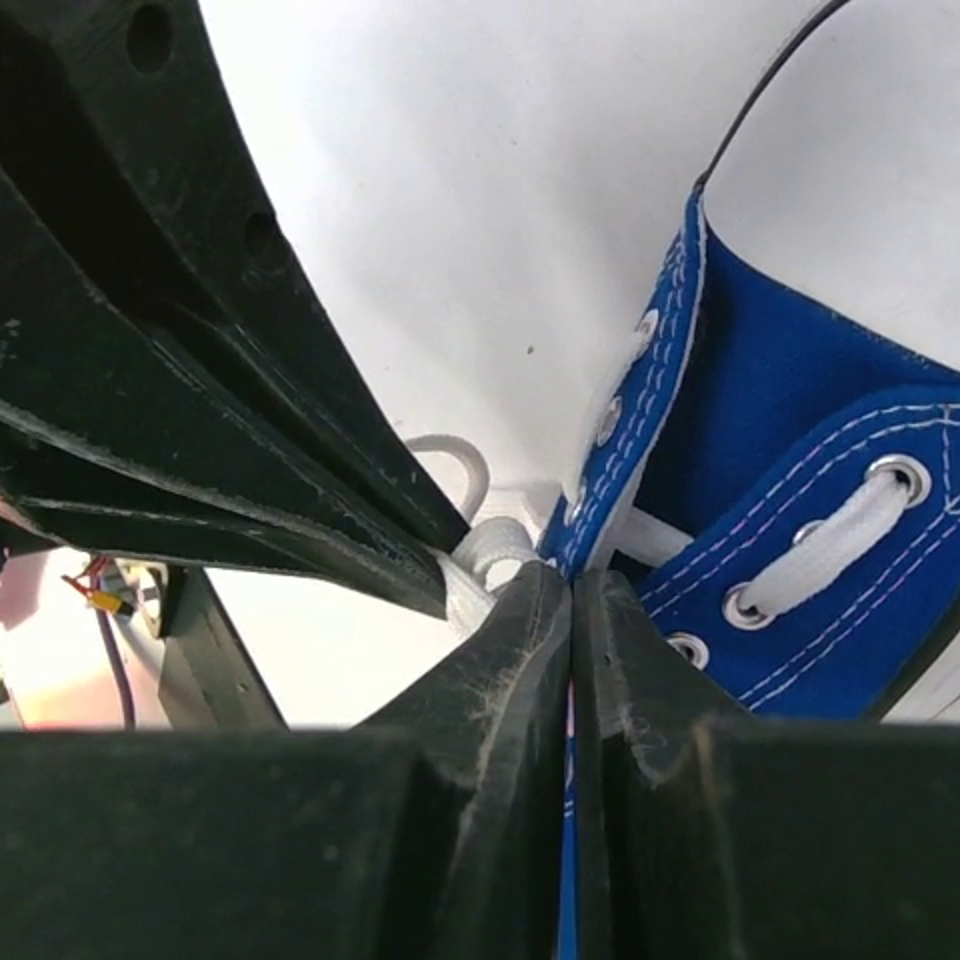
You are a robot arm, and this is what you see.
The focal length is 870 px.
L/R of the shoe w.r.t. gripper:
Right.
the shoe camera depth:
147 millimetres.
